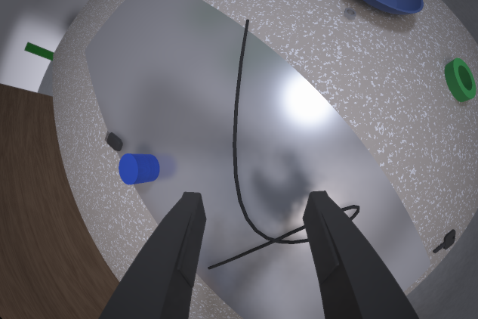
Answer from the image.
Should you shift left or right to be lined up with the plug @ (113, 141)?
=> Left
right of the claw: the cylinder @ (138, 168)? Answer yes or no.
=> No
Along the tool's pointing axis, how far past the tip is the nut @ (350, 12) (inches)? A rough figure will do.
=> Roughly 6 inches
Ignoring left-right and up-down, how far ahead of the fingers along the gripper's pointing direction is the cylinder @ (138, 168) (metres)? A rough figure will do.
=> Roughly 0.06 metres
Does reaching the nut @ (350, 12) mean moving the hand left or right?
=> Right
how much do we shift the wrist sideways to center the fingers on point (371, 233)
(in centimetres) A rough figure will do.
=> Right by 11 centimetres
